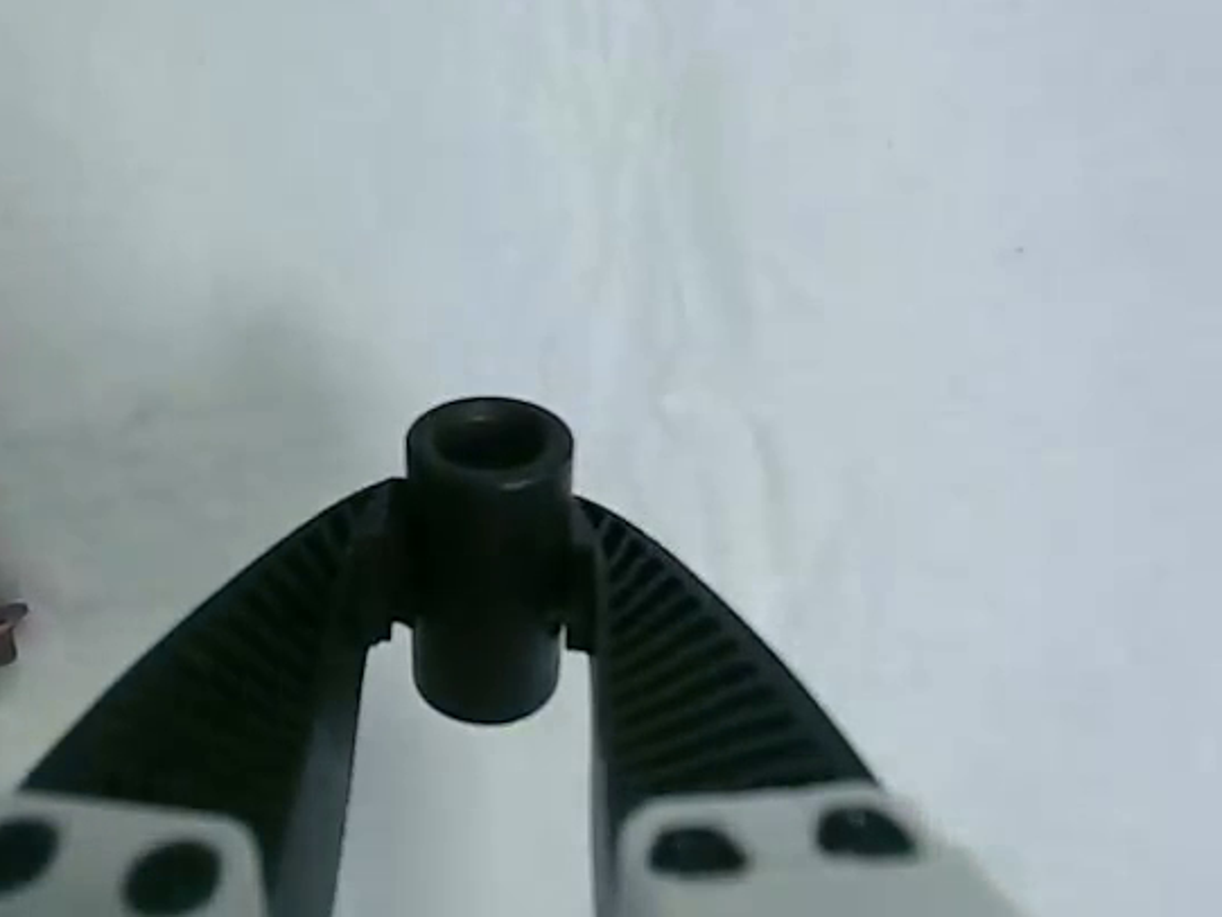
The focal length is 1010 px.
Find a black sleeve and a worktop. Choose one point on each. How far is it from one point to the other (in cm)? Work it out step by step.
Black sleeve: pixel (491, 601), depth ≈ 12.5 cm
Worktop: pixel (793, 172), depth ≈ 18.2 cm
Offset in the image plane ≈ 8.3 cm
Depth offset = 18.2 - 12.5 = 5.7 cm
Total distance = √(offset in the image plane² + depth offset²) = √(8.3² + 5.7²) = 10.1 cm
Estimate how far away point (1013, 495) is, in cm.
17.8
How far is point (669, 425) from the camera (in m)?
0.180
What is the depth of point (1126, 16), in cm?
18.3
